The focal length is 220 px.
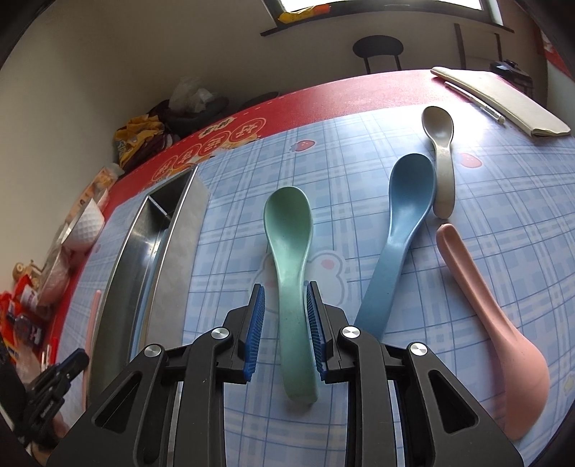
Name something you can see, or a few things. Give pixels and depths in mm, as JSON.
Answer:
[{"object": "green spoon", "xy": [289, 252], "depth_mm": 148}]

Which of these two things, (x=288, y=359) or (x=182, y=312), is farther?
(x=182, y=312)

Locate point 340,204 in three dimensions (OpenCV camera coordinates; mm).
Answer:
(44, -27, 169)

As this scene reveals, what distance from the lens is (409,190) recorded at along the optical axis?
5.29 inches

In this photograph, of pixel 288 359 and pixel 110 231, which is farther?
pixel 110 231

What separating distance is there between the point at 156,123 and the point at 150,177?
0.584m

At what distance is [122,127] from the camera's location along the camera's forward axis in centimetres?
81.5

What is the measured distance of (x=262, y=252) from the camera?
171 millimetres

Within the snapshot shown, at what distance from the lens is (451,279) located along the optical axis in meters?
0.102

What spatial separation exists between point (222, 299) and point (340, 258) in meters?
0.090

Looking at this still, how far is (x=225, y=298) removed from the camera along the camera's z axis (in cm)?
15.8

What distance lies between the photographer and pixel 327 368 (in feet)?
0.210

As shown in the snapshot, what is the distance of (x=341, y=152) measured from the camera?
0.210 meters

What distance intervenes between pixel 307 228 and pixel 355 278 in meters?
0.049

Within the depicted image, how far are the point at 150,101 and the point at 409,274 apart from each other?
59.57 inches

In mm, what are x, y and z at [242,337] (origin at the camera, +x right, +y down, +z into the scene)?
(-16, 37, 76)

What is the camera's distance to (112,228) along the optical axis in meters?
0.374

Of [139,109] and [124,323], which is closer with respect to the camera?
[124,323]
